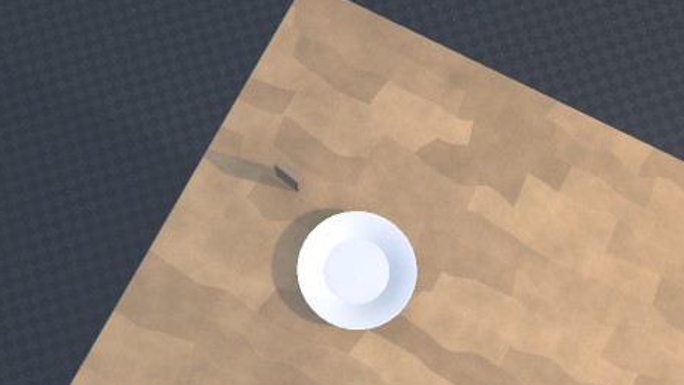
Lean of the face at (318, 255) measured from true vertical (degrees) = 66
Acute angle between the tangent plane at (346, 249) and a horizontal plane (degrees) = 1
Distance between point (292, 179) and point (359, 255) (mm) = 141
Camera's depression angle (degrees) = 75
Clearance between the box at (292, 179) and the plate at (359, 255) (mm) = 57
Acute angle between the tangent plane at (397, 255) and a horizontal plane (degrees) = 24
